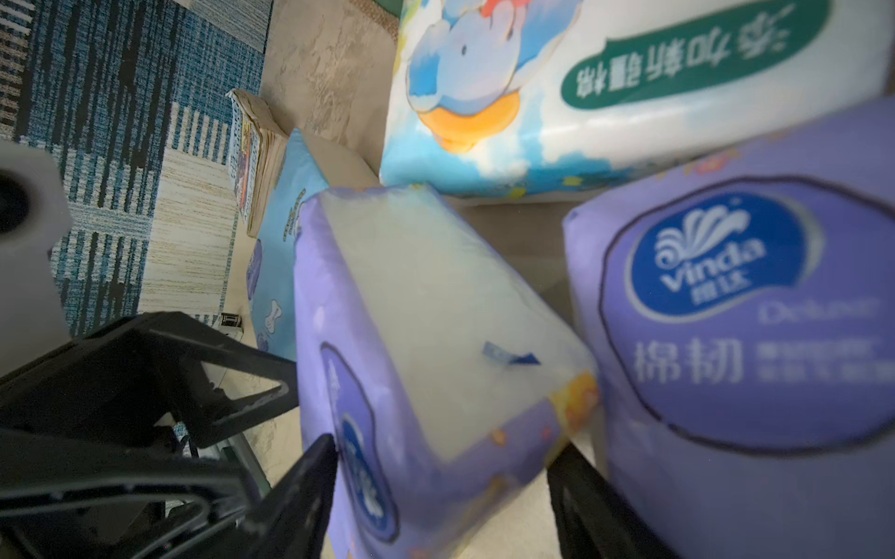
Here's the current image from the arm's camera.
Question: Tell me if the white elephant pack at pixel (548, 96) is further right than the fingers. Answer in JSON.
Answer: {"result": true}

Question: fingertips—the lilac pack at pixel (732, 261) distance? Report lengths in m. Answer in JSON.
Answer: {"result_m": 0.084}

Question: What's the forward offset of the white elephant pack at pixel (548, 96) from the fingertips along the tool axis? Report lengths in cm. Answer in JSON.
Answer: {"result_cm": 3.7}

